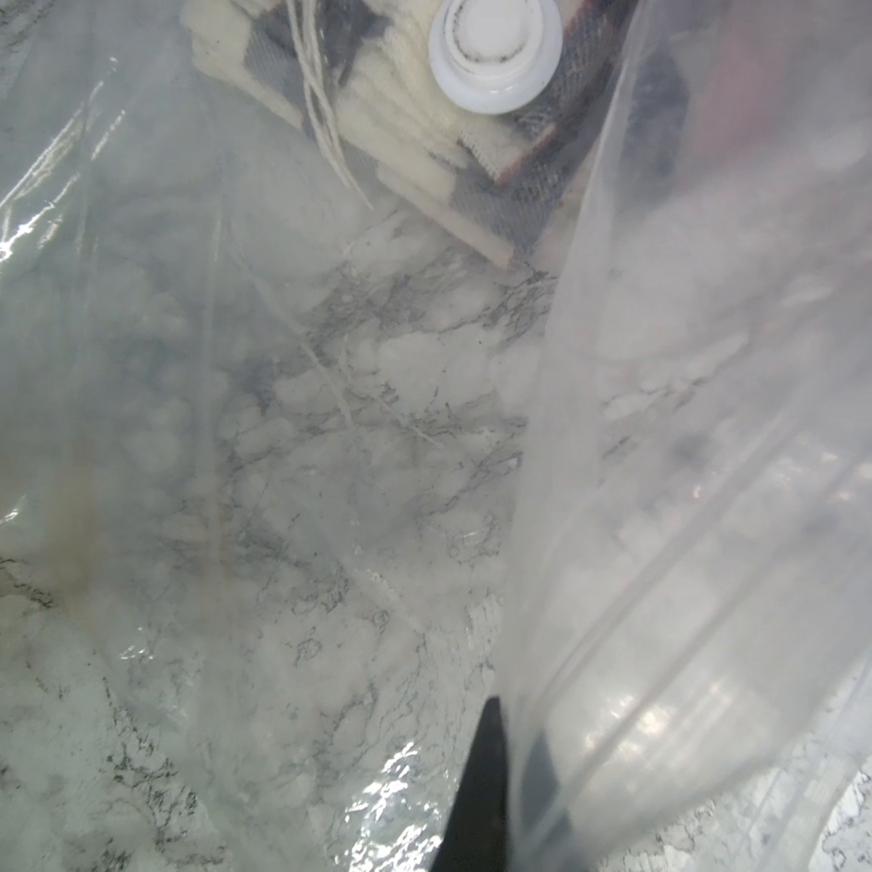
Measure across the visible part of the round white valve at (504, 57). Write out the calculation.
True span ≈ 5.3 cm
Edge pixels: (429, 57), (559, 57)
Span in pixels = 559 - 429 = 130 px
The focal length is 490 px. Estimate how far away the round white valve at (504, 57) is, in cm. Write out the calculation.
Depth = focal length · true span / span in pixels = 490 · 5.3 / 130 = 20.0 cm
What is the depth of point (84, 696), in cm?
24.6
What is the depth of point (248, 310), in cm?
24.8
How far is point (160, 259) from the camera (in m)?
0.26
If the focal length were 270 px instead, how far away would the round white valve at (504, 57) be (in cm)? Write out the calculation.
Depth = focal length · true span / span in pixels = 270 · 5.3 / 130 = 11.0 cm
